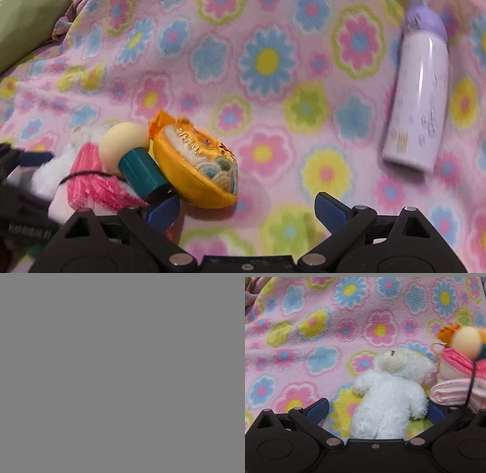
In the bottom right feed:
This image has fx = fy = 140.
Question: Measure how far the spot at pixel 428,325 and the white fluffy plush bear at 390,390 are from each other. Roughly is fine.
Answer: 7 in

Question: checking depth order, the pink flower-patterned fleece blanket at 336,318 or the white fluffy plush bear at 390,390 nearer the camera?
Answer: the white fluffy plush bear

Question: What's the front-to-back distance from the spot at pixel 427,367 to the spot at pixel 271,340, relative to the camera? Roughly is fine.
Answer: 3 in

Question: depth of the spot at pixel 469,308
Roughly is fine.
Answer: 9 in

